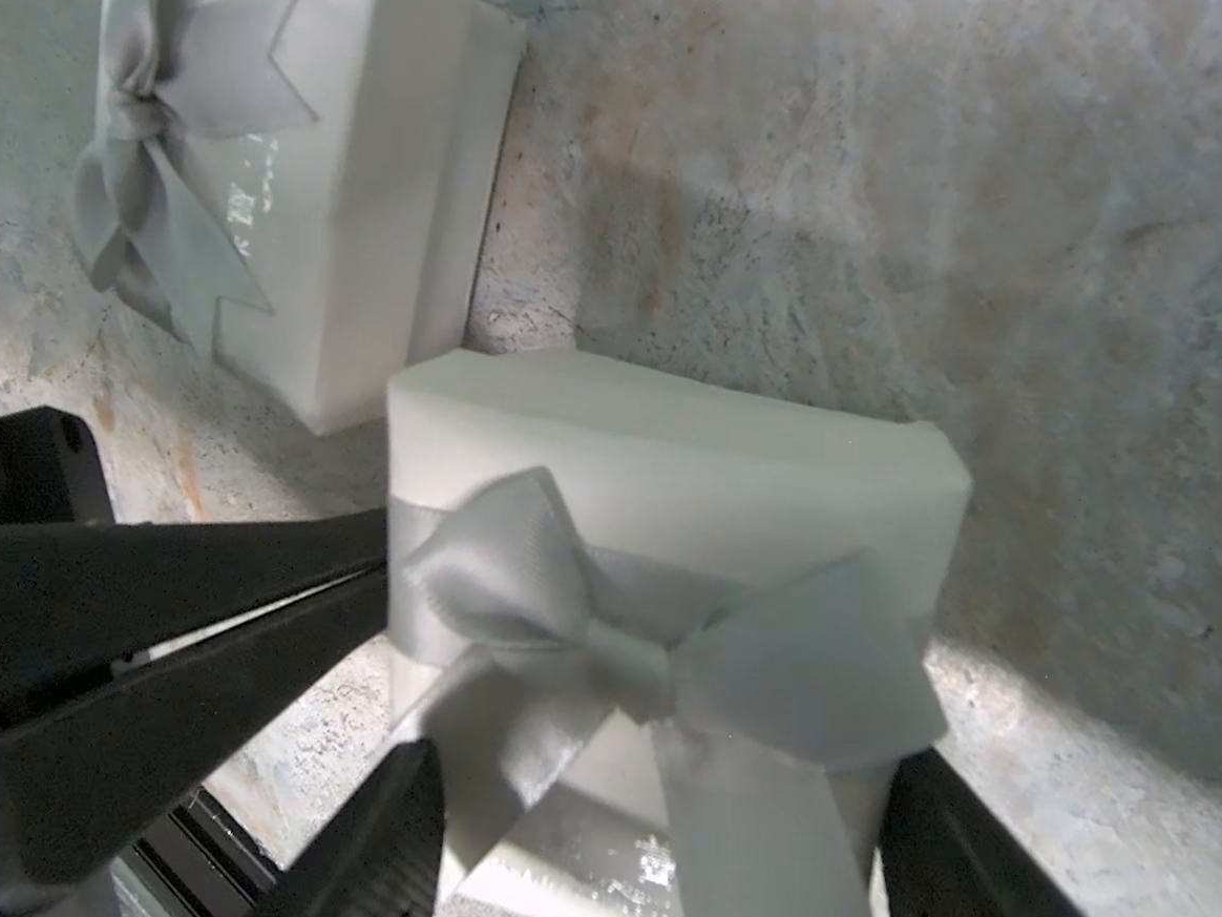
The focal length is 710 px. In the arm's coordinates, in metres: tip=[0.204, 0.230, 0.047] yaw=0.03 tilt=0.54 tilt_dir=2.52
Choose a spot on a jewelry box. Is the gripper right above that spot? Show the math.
Jewelry box: at (665, 453)
Going straight down, the gripper lands at: (647, 783)
Error right in the image ≈ 0.002 m
Error up in the image ≈ 0.043 m
Image right, in the arm's axes = (cos(yaw), sin(yaw)) = (cos(0.03), sin(0.03)) = (1.000, 0.030)
Image up, in the arm's axes = (-sin(yaw), cos(yaw)) = (-0.030, 1.000)
Move = error right × image right + error up × image up = 0.002 × (1.000, 0.030) + 0.043 × (-0.030, 1.000) = (0.001, 0.043) m
New position = tip + move = (0.204, 0.230) + (0.001, 0.043) = (0.205, 0.273) m
Distance to move = √(0.001² + 0.043²) = 0.043 m
Lined up (within 0.02 m)? 0.043 ≥ 0.02, so no
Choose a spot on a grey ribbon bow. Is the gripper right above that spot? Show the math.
Grey ribbon bow: at (575, 631)
Going straight down, the gripper lands at: (647, 783)
Error right in the image ≈ -0.007 m
Error up in the image ≈ 0.021 m
Image right, in the arm's axes = (cos(yaw), sin(yaw)) = (cos(0.03), sin(0.03)) = (1.000, 0.030)
Image up, in the arm's axes = (-sin(yaw), cos(yaw)) = (-0.030, 1.000)
Move = error right × image right + error up × image up = -0.007 × (1.000, 0.030) + 0.021 × (-0.030, 1.000) = (-0.008, 0.021) m
New position = tip + move = (0.204, 0.230) + (-0.008, 0.021) = (0.196, 0.251) m
Distance to move = √((-0.008)² + 0.021²) = 0.022 m
Lined up (within 0.02 m)? 0.022 ≥ 0.02, so no
